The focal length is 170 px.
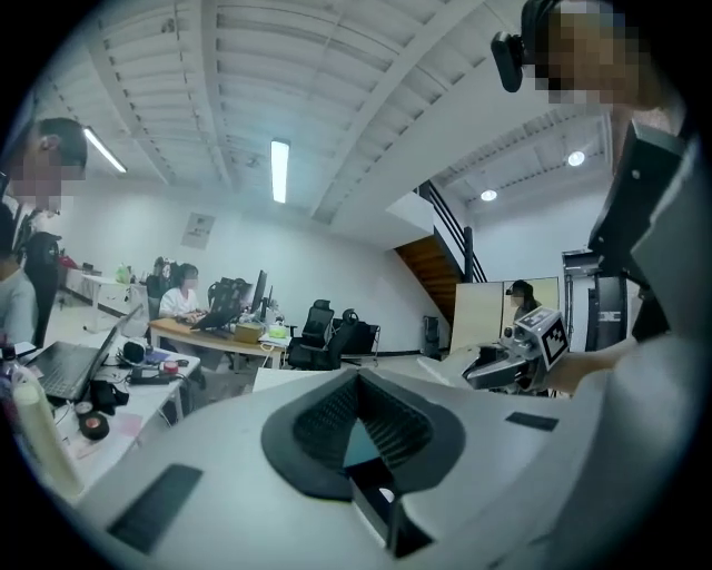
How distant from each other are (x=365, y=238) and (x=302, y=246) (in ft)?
4.817

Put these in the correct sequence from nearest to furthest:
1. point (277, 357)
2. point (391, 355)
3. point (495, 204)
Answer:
1. point (277, 357)
2. point (391, 355)
3. point (495, 204)

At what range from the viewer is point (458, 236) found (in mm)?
3770

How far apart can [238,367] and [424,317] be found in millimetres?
4846

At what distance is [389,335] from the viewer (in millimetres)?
4400

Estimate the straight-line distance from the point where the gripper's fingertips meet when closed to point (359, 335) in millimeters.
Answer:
3505

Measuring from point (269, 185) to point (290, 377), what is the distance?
3.449m

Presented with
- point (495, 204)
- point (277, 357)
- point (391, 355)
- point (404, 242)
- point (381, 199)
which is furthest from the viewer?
point (495, 204)

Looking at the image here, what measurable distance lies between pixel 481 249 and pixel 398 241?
4.682m

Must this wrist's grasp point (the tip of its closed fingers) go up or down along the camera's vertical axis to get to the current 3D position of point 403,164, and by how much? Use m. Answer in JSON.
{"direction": "up", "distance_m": 1.472}

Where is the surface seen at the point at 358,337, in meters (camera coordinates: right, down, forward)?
(0.008, 1.154, 3.437)

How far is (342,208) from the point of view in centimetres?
327.9

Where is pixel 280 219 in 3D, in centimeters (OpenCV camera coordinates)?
(-164.9, -135.5, 325.8)

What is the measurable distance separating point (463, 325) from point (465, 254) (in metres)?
1.916

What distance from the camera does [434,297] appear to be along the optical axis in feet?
17.281

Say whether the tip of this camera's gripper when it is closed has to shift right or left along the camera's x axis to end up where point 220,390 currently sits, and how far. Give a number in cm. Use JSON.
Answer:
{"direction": "left", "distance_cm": 124.8}

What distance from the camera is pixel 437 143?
4.251 feet

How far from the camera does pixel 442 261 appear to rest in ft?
12.699

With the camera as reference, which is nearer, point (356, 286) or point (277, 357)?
point (277, 357)

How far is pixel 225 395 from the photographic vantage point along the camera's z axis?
3.488ft

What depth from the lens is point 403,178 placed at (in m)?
1.878

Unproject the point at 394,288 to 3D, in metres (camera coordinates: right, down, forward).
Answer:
(1.004, 0.154, 4.604)

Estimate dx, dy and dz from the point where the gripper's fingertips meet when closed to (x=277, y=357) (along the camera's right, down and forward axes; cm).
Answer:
(-63.0, 52.2, 104.5)

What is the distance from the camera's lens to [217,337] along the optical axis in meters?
0.998

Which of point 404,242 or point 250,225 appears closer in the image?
point 250,225

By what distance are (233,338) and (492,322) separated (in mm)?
3879
